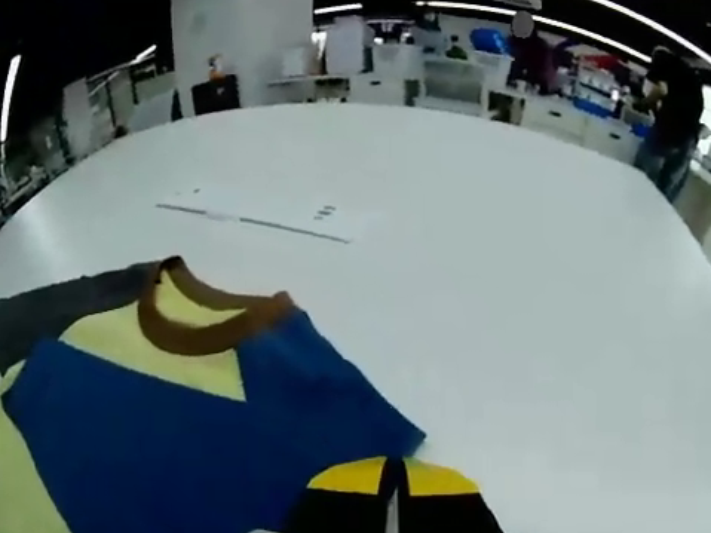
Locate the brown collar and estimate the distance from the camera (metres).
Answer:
column 205, row 321, 0.185 meters
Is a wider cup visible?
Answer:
Nope.
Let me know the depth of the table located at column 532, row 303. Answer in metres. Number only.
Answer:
0.187
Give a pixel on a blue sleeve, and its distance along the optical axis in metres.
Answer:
column 351, row 398, 0.140 meters
